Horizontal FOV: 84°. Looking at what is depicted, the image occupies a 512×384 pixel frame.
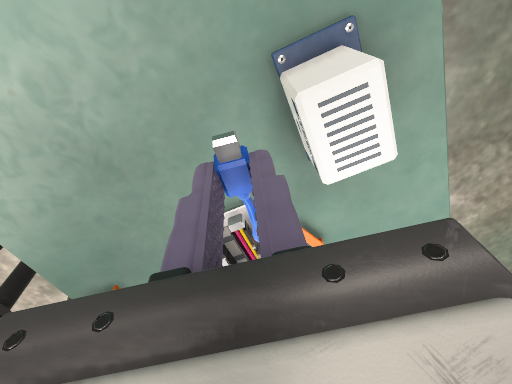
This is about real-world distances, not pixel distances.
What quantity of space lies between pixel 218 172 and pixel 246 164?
0.048ft

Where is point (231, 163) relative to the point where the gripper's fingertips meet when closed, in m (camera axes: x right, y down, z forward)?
(-0.002, -0.004, -0.011)

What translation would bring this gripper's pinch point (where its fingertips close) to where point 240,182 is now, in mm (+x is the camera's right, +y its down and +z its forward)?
(2, 5, -1)

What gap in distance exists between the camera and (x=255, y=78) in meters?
0.298

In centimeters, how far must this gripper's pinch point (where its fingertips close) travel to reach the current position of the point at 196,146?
19.6

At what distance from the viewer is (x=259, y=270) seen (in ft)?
0.210

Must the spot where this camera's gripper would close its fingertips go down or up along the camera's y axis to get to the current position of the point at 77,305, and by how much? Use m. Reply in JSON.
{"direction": "down", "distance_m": 0.037}

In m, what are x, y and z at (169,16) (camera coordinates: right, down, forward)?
(-0.079, -0.161, 0.263)

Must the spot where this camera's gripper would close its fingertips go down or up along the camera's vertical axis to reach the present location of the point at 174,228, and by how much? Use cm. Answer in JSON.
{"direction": "down", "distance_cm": 2.4}

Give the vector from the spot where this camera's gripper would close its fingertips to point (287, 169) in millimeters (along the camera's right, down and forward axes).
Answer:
(50, -18, 209)

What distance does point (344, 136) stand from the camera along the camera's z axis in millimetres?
238

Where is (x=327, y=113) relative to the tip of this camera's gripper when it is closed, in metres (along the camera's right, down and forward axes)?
(0.067, -0.052, 0.074)

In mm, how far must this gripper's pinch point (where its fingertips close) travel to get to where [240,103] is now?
181

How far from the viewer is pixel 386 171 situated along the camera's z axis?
0.374 metres

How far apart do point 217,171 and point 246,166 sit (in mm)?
15

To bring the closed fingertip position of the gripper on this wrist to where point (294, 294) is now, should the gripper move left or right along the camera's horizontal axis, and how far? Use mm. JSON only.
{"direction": "right", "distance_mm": 18}

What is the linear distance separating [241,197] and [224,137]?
0.043 meters

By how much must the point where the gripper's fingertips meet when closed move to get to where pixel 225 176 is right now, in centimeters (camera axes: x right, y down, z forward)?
(-0.5, 0.2, -0.7)

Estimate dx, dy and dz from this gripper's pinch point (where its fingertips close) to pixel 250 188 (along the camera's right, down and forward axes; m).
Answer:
(0.008, 0.008, 0.004)

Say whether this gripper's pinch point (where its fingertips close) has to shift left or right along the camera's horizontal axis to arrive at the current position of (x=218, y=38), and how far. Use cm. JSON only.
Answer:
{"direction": "left", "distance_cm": 2.6}
